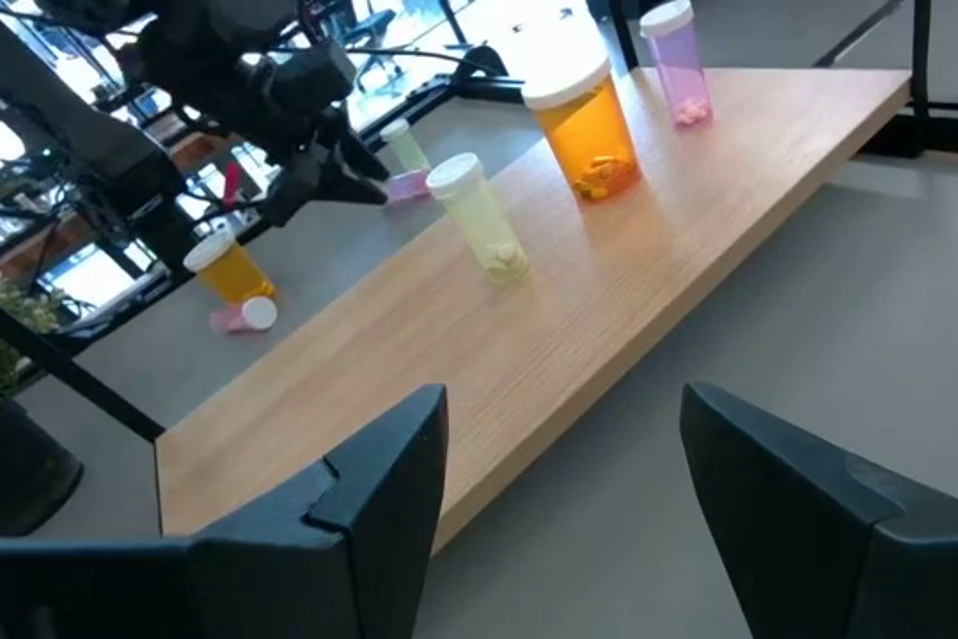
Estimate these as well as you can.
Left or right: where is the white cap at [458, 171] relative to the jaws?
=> left
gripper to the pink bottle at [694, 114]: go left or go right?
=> right
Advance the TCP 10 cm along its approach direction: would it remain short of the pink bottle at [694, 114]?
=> yes
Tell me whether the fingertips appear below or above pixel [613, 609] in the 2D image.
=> above
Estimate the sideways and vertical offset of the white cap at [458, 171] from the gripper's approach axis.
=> left 3.8 cm; up 2.5 cm
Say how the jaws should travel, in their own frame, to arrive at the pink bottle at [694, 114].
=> right 8.6 cm; up 4.8 cm; forward 24.5 cm
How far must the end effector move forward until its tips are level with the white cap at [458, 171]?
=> 16.8 cm
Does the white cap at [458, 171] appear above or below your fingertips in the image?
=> above
